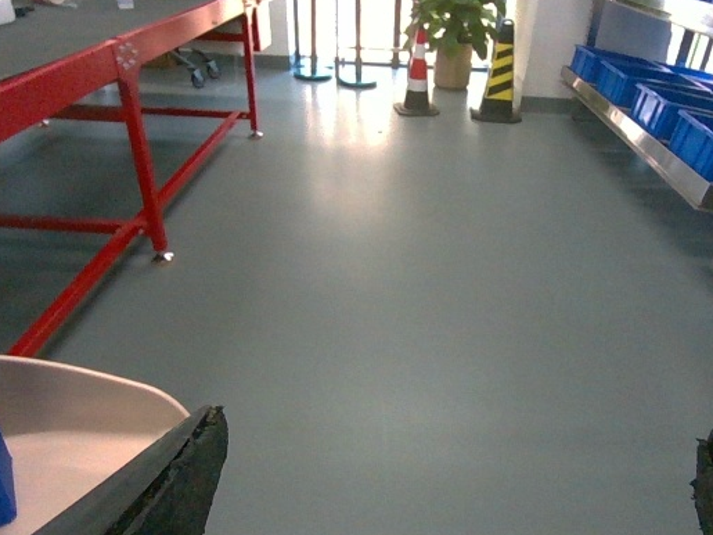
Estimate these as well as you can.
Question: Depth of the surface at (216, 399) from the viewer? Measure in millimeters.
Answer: 1537

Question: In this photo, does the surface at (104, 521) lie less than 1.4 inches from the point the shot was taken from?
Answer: no

